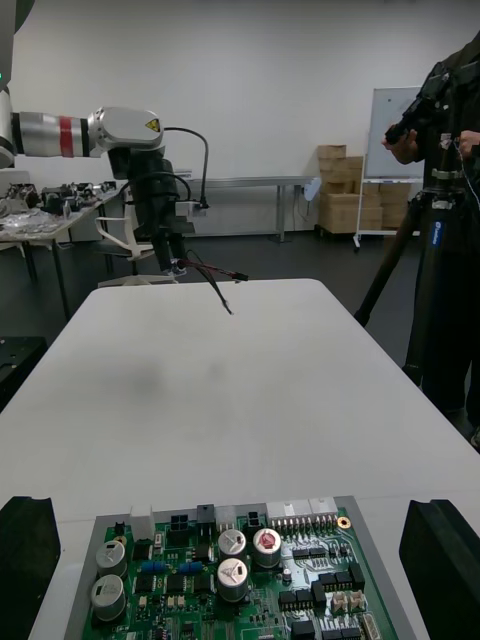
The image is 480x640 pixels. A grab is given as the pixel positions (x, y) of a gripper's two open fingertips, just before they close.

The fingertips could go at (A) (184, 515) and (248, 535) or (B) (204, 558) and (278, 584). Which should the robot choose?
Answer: B

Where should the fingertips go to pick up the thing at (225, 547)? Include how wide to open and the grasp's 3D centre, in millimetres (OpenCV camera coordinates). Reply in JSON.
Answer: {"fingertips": [[200, 567], [299, 567]], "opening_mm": 61, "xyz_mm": [9, 152, 241]}

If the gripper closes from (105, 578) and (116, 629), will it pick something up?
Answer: No

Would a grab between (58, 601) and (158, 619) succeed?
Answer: Yes

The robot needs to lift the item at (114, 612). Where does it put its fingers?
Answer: [[55, 622], [158, 579]]

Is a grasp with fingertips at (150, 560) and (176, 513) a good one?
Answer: No

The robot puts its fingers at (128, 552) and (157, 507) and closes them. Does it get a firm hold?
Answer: Yes

